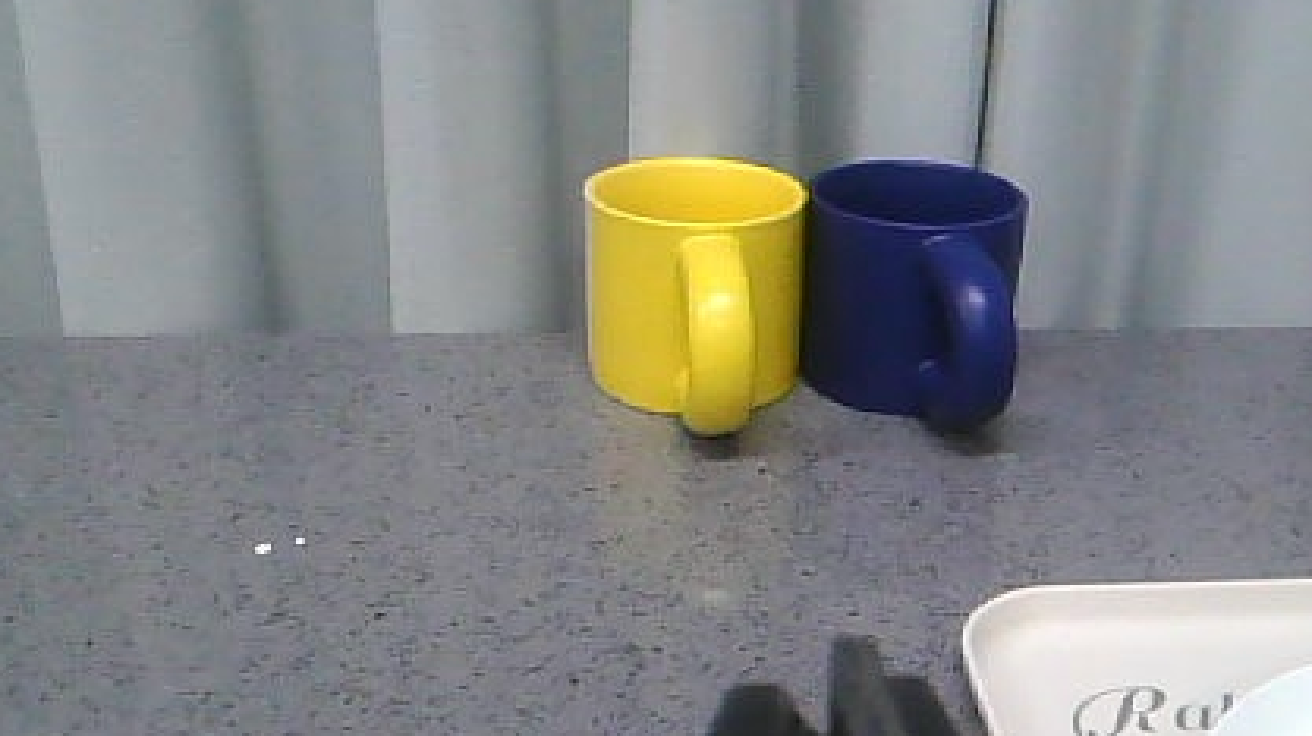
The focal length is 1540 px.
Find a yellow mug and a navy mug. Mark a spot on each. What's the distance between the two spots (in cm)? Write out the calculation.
Yellow mug: pixel (696, 237), depth ≈ 57.4 cm
Navy mug: pixel (913, 243), depth ≈ 57.9 cm
Gap across the image ≈ 8.1 cm
Depth gap = 57.9 − 57.4 = 0.5 cm
Straight-line distance = √(gap across the image² + depth gap²) = √(8.1² + 0.5²) = 8.1 cm
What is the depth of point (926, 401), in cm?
59.9
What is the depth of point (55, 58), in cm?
61.3
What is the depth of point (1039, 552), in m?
0.526
